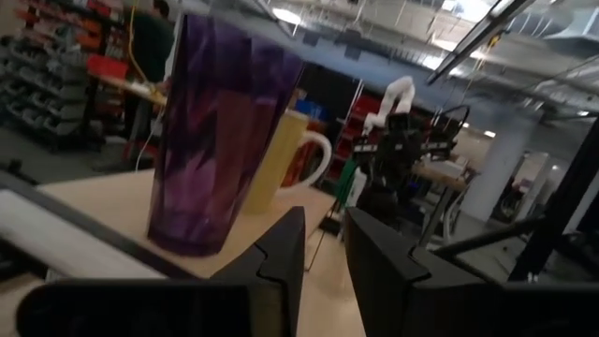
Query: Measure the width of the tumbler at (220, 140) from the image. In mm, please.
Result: 72
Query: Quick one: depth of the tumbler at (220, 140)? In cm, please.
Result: 20.4
